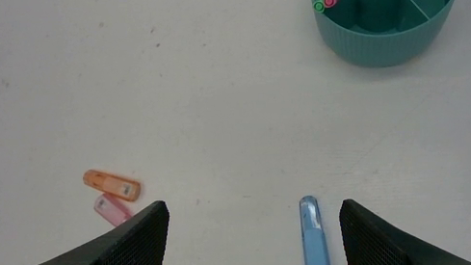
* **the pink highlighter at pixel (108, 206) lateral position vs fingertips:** left by 19 cm
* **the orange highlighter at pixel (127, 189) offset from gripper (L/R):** left by 17 cm
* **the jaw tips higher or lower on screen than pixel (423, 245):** higher
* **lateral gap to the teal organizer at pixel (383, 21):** right by 14 cm
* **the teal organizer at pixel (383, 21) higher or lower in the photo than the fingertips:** higher
